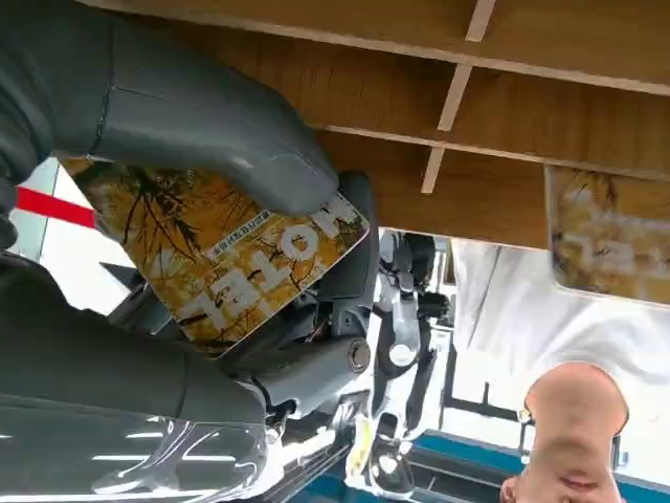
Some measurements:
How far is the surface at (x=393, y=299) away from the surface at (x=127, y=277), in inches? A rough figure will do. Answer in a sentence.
The actual distance between the surface at (x=393, y=299) and the surface at (x=127, y=277) is close to 39 in.

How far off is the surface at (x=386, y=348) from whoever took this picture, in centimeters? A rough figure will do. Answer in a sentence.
The surface at (x=386, y=348) lies at roughly 178 cm from the camera.

